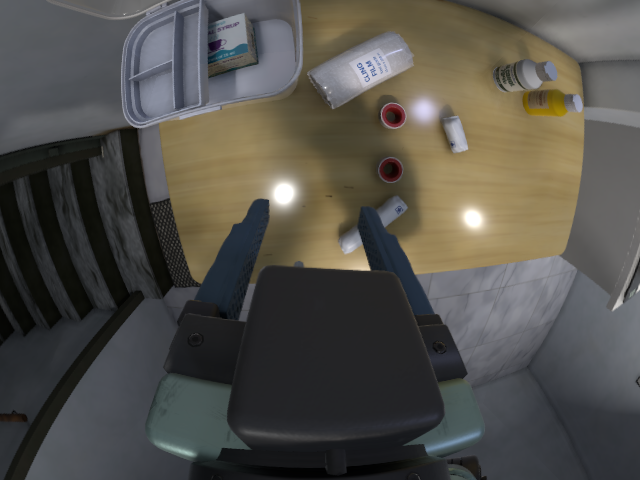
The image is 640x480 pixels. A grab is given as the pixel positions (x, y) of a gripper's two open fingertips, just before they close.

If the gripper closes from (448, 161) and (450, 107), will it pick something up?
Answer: Yes

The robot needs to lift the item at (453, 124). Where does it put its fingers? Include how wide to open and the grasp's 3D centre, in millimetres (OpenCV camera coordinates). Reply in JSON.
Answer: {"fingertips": [[437, 115], [463, 152]], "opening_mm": 65, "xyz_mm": [179, -144, 274]}

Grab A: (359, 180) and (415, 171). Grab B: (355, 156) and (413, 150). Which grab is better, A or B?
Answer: A

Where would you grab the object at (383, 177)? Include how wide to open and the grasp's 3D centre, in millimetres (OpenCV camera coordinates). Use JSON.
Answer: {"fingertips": [[379, 186], [395, 150]], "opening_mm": 54, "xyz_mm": [89, -93, 299]}

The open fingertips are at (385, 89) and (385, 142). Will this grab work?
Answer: No

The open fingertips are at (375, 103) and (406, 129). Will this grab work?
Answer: Yes

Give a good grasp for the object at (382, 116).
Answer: [[383, 97], [398, 135]]

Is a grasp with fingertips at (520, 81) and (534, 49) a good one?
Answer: Yes

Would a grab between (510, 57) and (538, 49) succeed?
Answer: No

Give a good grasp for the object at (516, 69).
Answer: [[526, 53], [539, 93]]

